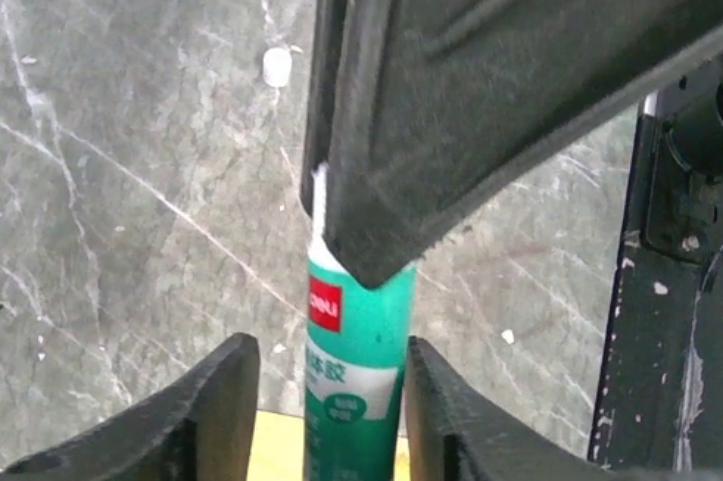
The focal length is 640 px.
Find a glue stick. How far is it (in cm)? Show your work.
Pixel: (357, 316)
Endpoints: (305, 352), (404, 355)
Apparent size = √((404 - 305)² + (355 - 352)²) = 99 px
Actual size ≈ 1.8 cm
Distance from the camera = focal length × actual size / apparent size = 640 × 1.8 / 99 = 11.6 cm
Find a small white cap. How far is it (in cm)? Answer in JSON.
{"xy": [279, 62], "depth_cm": 47.5}
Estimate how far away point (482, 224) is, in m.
0.469
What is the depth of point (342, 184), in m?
0.097
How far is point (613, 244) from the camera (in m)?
0.485
